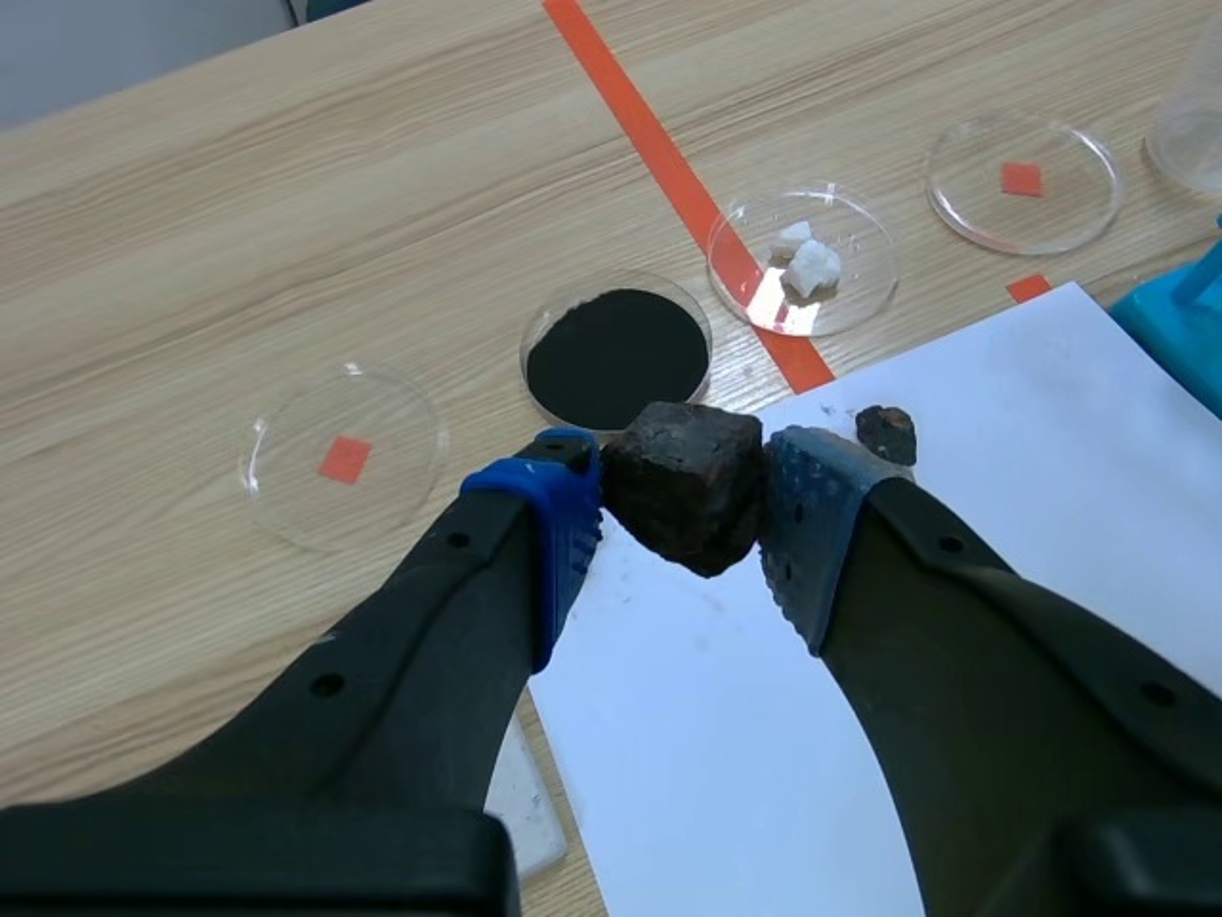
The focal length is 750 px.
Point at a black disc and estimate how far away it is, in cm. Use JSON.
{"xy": [625, 348], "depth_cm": 35.0}
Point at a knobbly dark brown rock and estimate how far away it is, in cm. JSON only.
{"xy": [684, 469], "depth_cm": 14.3}
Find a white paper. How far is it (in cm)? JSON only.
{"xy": [718, 768], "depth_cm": 27.0}
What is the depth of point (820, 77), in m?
0.422
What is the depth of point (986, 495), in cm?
30.6
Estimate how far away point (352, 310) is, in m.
0.378
